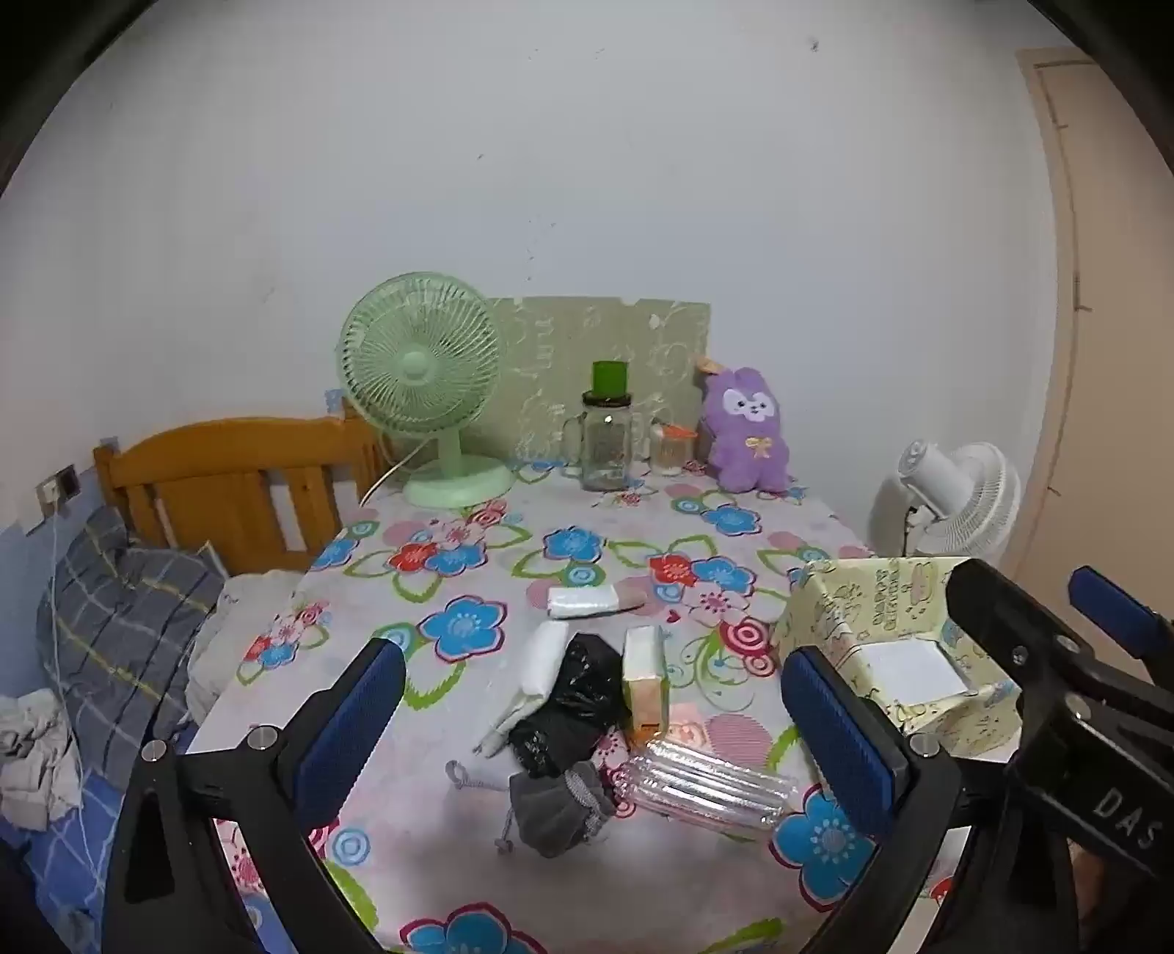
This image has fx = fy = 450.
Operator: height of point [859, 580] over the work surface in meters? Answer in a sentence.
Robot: It's 0.09 m up.
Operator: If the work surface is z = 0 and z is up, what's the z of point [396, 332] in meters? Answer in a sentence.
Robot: It's 0.25 m up.
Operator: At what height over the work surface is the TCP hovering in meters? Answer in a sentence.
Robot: The tips are 0.18 m up.
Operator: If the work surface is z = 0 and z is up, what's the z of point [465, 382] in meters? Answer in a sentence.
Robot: It's 0.18 m up.
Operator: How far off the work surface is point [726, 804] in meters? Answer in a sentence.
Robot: Its height is 0.02 m.
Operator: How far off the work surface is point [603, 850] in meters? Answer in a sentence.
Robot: Its height is 0.00 m.
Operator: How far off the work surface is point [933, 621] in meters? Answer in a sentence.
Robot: Its height is 0.04 m.
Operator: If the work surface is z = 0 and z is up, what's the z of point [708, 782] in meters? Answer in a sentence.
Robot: Its height is 0.03 m.
